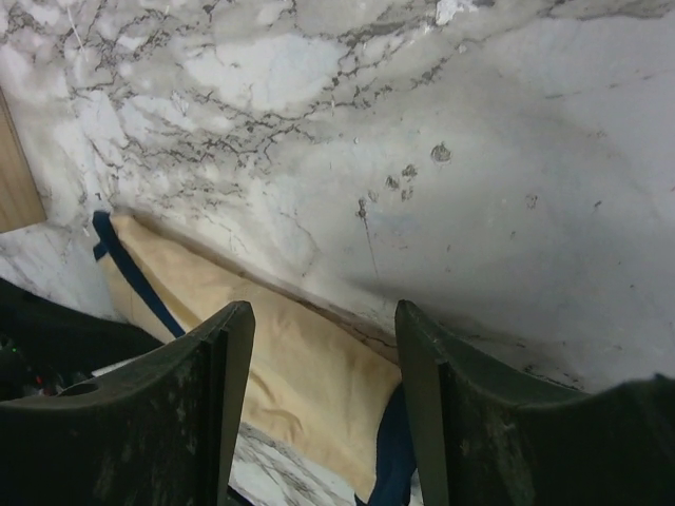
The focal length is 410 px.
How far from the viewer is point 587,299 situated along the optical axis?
0.113 metres

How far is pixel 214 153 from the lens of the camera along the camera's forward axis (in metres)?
0.179

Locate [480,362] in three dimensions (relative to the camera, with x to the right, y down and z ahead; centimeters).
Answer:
(2.9, 2.2, 8.7)

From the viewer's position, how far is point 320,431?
0.184 m

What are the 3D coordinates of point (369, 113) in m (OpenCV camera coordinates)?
(0.009, -0.045, 0.130)

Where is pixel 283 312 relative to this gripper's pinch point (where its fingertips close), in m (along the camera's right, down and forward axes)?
(-0.019, 0.005, 0.032)

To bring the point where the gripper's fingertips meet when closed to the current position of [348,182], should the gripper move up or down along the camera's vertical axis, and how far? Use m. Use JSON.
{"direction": "up", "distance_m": 0.045}

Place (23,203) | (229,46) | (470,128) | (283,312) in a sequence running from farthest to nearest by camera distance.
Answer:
(23,203) > (283,312) > (229,46) > (470,128)

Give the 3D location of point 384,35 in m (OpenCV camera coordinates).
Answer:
(0.013, -0.063, 0.118)

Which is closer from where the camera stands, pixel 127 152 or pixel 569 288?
pixel 569 288

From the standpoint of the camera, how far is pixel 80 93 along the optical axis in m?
0.223

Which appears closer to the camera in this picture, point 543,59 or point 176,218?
point 543,59

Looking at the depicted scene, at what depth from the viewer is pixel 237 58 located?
0.152 metres

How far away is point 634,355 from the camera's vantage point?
112 mm

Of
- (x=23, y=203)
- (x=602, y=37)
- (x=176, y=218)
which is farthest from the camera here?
(x=23, y=203)

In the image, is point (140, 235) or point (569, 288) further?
point (140, 235)

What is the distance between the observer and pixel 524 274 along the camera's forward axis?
0.397 ft

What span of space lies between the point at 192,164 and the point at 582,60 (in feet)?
0.515

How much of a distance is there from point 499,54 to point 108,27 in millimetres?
179

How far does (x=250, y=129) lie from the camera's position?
16.1 cm

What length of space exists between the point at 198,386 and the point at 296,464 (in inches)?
6.84

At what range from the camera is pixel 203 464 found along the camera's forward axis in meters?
0.095

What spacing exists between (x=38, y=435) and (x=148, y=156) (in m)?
0.187

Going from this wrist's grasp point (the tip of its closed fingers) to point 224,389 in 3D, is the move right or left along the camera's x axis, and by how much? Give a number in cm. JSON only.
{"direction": "left", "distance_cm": 2.5}

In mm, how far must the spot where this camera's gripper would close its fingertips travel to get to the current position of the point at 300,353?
36

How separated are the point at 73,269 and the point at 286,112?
0.273 meters

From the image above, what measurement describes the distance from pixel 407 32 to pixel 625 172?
6.7 centimetres
